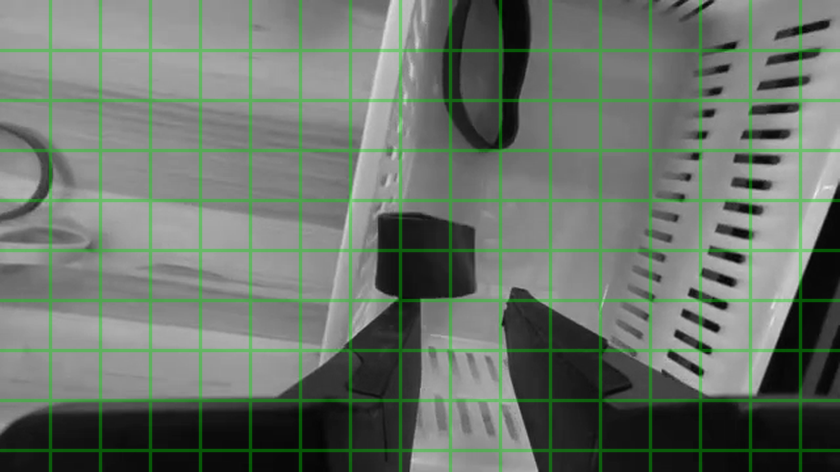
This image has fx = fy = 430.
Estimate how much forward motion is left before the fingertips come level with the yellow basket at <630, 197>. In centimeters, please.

5.7

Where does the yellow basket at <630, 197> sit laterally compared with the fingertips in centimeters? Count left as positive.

-6.4

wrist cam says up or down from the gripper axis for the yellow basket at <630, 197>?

up

